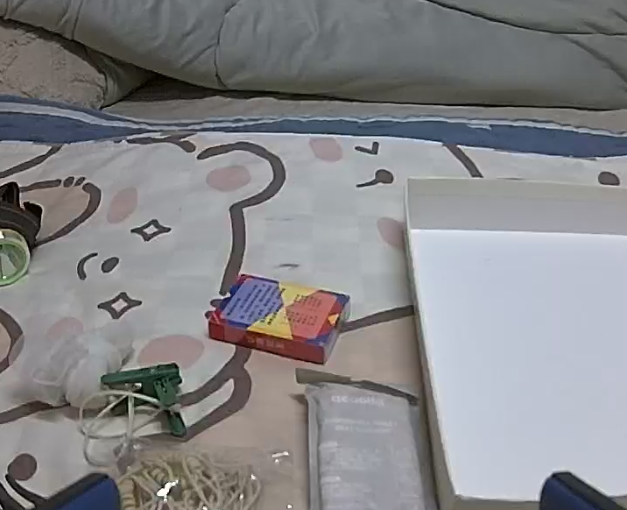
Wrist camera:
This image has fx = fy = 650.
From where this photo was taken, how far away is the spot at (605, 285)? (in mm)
517 mm
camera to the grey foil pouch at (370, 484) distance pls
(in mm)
347 mm
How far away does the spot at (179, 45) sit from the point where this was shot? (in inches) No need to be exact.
31 in
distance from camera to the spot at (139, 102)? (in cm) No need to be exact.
86 cm
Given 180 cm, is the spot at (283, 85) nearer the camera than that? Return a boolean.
True
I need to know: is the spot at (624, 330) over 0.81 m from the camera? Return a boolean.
False
